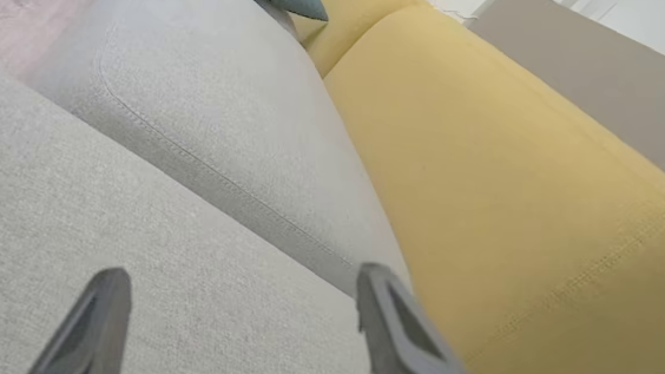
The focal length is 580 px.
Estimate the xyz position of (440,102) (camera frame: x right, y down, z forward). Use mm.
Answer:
(207, -166, 1202)

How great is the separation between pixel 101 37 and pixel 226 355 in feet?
1.710

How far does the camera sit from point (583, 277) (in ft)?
2.502

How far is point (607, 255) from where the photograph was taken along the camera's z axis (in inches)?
29.93

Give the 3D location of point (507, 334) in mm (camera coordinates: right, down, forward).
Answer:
(229, 196, 790)

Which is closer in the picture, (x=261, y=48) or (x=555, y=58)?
(x=261, y=48)

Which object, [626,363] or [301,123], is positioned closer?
[626,363]

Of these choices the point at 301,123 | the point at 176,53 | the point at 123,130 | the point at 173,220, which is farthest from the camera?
the point at 301,123

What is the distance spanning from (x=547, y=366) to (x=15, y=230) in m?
0.726

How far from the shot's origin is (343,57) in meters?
1.720

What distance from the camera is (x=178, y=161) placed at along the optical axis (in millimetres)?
616

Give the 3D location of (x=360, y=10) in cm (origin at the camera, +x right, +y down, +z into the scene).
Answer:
(7.5, -52.6, 179.7)

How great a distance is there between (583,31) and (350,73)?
0.566 meters

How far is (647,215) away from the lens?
768 mm

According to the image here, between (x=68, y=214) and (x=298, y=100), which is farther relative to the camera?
(x=298, y=100)

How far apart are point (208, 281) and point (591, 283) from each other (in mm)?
565

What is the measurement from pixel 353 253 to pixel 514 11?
1.323m

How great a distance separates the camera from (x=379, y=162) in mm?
1219

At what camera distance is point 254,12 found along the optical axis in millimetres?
1392

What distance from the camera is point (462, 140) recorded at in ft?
3.505

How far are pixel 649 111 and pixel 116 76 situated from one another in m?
1.038

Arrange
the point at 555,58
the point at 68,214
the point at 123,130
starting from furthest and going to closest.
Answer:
the point at 555,58, the point at 123,130, the point at 68,214

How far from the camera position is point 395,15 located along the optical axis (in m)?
1.649
